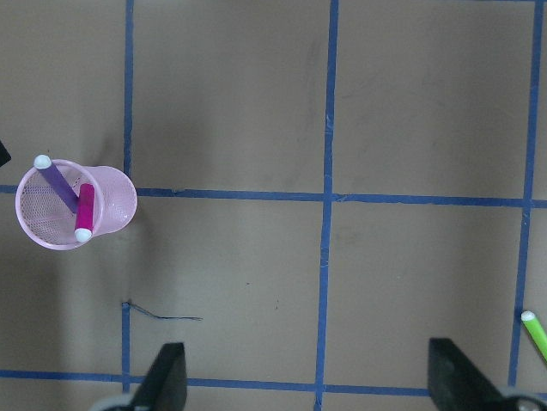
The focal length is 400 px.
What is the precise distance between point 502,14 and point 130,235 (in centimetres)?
51.7

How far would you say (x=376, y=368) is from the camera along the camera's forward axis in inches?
19.59

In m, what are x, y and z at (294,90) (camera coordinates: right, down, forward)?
(0.025, -0.137, 0.478)

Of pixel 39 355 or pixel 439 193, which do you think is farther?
pixel 39 355

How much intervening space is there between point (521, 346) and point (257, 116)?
0.430 m

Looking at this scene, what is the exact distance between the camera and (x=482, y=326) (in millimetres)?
489

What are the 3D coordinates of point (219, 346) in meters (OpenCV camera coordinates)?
(-0.068, 0.177, 0.503)

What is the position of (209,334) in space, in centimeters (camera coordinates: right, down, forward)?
(-8.0, 16.1, 50.3)

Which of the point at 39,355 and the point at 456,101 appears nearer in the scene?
the point at 456,101

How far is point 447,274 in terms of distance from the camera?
1.595ft

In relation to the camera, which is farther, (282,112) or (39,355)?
(39,355)

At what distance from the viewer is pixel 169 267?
0.499m

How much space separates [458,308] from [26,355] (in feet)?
1.808

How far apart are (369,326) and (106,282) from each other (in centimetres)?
33.3

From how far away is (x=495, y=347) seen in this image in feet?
1.608

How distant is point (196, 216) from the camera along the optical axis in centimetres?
49.3

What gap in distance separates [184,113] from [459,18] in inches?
13.54

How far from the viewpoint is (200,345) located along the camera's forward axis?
0.504 m

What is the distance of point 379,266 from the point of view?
1.603 ft

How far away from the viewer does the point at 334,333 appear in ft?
1.629

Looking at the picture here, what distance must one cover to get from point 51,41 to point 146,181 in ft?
0.670
